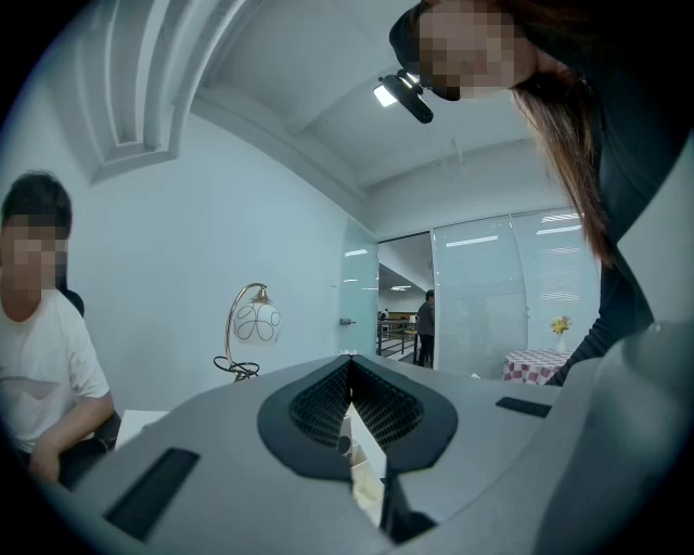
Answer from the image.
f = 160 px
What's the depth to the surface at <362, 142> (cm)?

204 cm, roughly.

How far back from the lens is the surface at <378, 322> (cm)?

Looks like 262 cm.

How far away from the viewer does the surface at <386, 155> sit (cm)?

The camera is 226 cm from the surface at <386, 155>.

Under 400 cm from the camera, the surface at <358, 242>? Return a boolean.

True

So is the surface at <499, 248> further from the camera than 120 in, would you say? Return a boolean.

False

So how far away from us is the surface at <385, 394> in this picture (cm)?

Somewhere near 8 cm.

